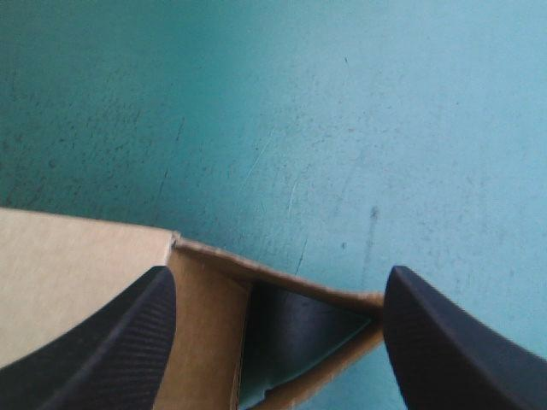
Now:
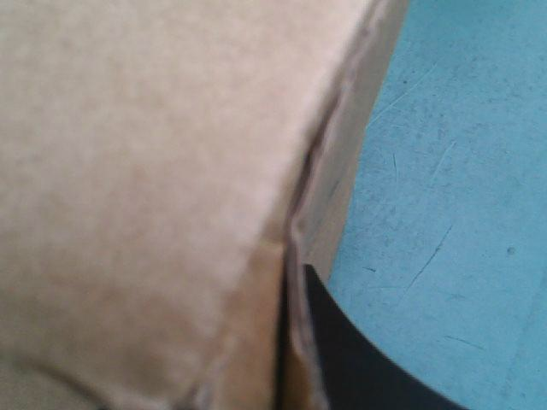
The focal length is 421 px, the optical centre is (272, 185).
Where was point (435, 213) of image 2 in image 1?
[295, 235]
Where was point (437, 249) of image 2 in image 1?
[301, 258]
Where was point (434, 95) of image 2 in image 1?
[277, 152]
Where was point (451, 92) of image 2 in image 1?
[287, 147]
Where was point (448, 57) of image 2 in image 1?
[280, 122]
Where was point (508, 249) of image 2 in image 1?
[343, 244]
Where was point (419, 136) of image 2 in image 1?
[274, 185]
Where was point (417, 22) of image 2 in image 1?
[254, 101]
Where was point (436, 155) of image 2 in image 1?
[287, 195]
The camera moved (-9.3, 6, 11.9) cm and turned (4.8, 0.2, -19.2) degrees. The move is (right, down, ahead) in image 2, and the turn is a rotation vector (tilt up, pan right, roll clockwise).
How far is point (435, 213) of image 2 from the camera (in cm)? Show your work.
In image 1: (295, 235)
Lens distortion: small
Corrected for the turn = (295, 235) rotated by (-4.8, -0.2, 19.2) degrees = (270, 275)
Disparity in x = 270 - 435 = -165 px
Pixels from centre = 270 - 272 = -2 px
Depth = (focal length * move right - pixels from centre * move ahead) / disparity = (421 * (-9.3) - (-2) * 11.9) / (-165) = (-3915.3 - (-23.8)) / (-165) = -3891.5 / (-165) = 23.6 cm
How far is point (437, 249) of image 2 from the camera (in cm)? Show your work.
In image 1: (301, 258)
Lens distortion: small
Corrected for the turn = (301, 258) rotated by (-4.8, -0.2, 19.2) degrees = (268, 300)
Disparity in x = 268 - 437 = -169 px
Pixels from centre = 268 - 272 = -4 px
Depth = (focal length * move right - pixels from centre * move ahead) / disparity = (421 * (-9.3) - (-4) * 11.9) / (-169) = (-3915.3 - (-47.6)) / (-169) = -3867.7 / (-169) = 22.9 cm
